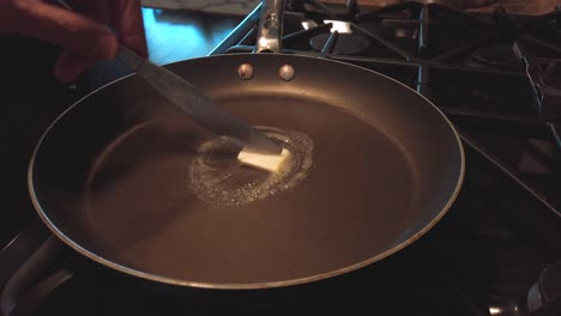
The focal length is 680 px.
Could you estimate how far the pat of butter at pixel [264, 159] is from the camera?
53.3 centimeters
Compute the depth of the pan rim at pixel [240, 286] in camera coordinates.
38.7 centimeters
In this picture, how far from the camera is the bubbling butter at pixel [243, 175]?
52.3 centimeters
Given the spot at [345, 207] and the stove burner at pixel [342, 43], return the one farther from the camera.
the stove burner at pixel [342, 43]
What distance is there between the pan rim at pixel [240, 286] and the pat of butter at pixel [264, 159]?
16.2 centimeters
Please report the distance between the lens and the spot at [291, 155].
54.5 centimeters
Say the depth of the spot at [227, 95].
62.1 centimeters
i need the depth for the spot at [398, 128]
56.5 centimeters
